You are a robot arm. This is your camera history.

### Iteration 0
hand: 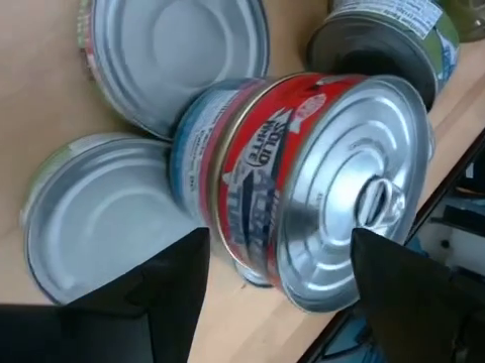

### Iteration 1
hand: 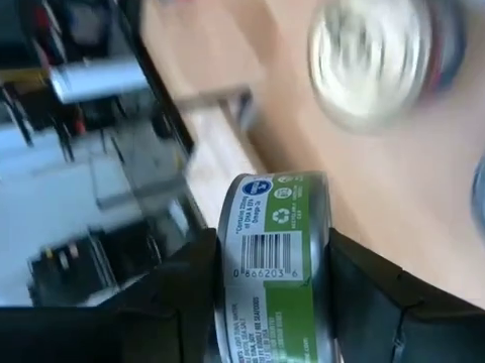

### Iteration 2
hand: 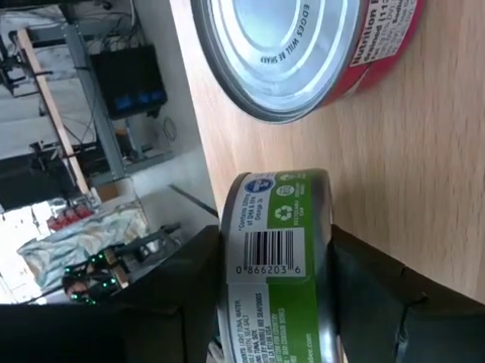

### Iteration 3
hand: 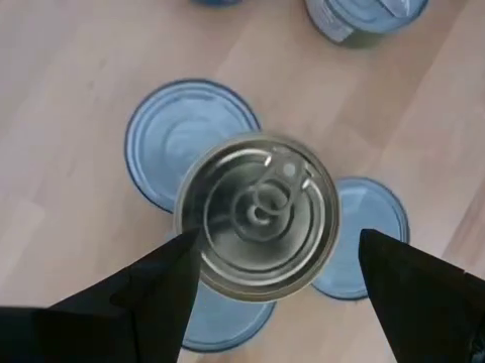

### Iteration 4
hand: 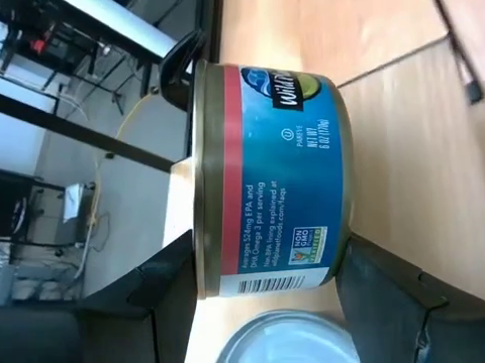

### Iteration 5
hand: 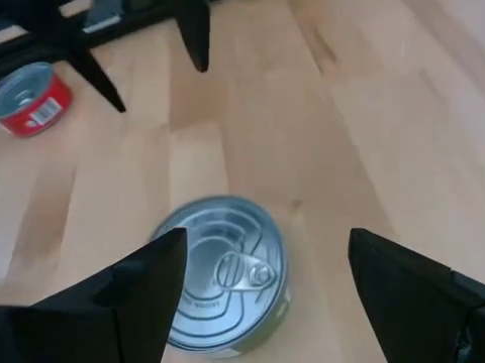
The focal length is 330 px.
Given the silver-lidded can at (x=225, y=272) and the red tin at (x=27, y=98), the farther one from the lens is the red tin.
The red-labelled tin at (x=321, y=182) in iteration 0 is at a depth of 0.107m.
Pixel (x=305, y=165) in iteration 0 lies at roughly 0.102m from the camera.
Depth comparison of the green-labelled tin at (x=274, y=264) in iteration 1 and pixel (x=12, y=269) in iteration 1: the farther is pixel (x=12, y=269) in iteration 1.
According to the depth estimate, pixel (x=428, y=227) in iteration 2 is 0.113m from the camera.
